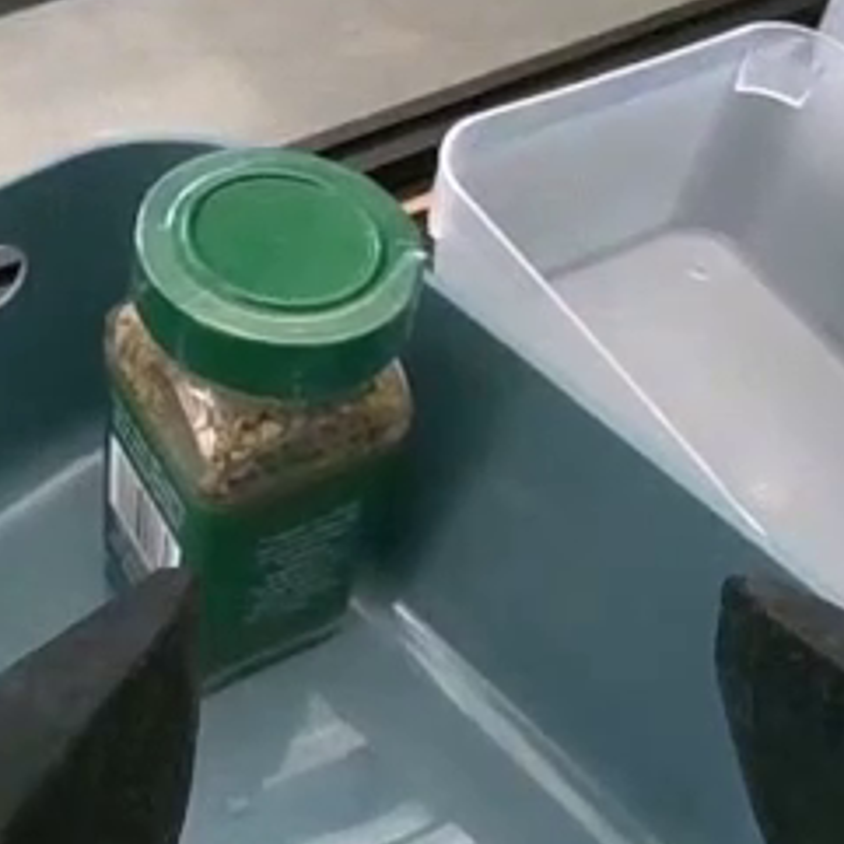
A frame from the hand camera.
The real width of the green-lidded jar at x=260, y=393 is roughly 5.2 cm.
